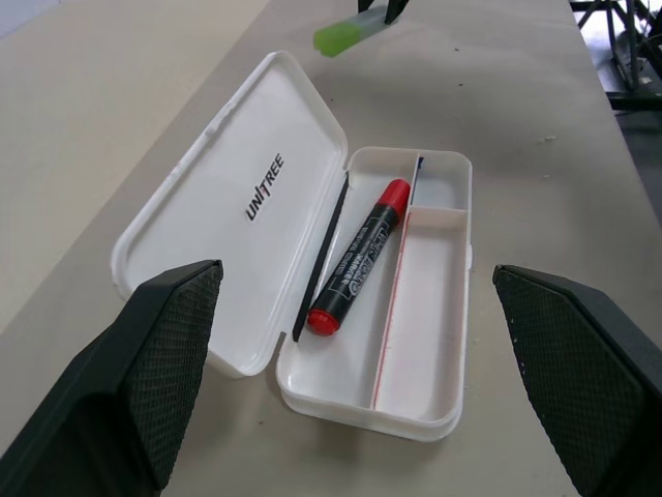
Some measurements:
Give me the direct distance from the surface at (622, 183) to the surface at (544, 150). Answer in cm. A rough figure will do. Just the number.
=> 5
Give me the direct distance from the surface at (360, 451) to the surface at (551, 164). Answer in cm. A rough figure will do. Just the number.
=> 23
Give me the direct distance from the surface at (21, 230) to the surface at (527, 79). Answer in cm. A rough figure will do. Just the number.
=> 43
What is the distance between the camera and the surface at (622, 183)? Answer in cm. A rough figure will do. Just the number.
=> 27
